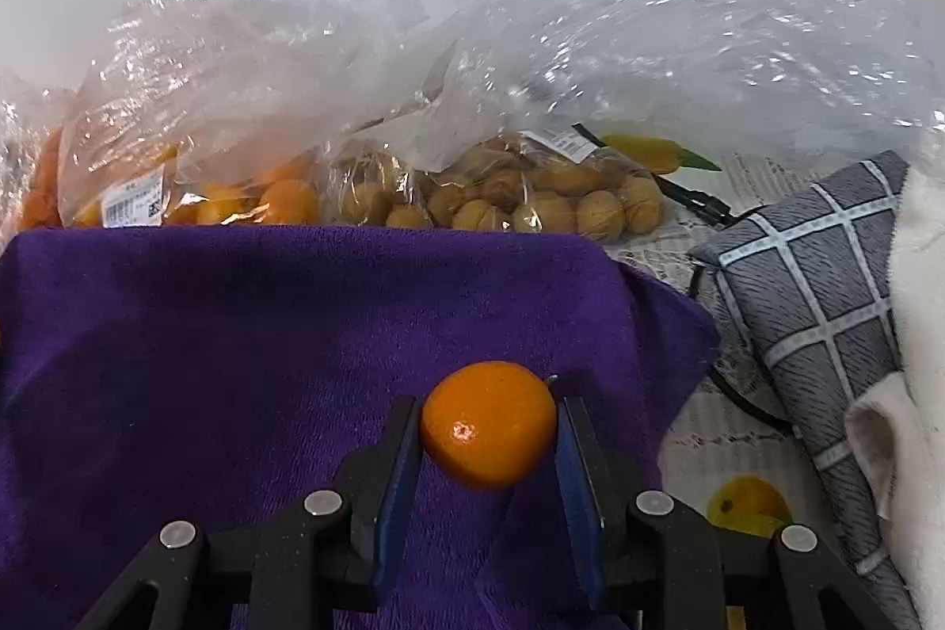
**The grey checked cloth at pixel (802, 272) would fall on which page of a book spread, left or right, if the image is printed mirrored?
[A] left
[B] right**
A

**A person stands in front of the camera, facing it. Which of their hands, left or right, is nearer to the grey checked cloth at pixel (802, 272)?
[A] right
[B] left**
B

